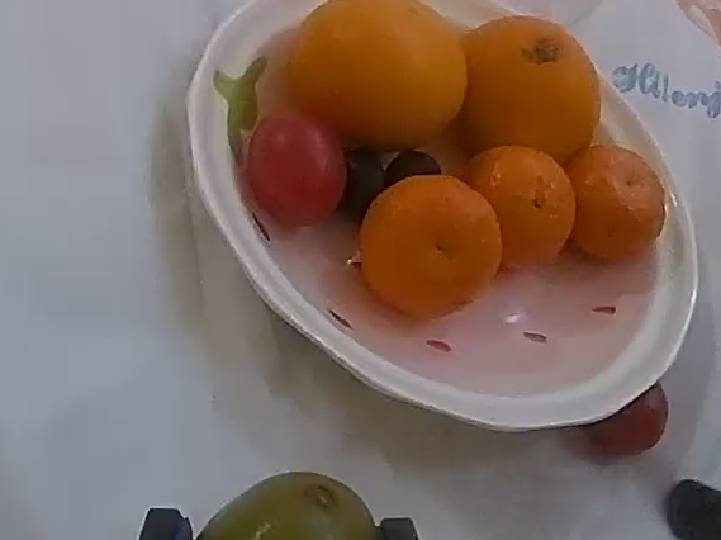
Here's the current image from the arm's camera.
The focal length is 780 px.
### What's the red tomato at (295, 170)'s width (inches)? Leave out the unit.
1.3

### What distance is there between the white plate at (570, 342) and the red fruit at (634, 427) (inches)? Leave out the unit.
1.5

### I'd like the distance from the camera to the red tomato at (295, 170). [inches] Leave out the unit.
9.4

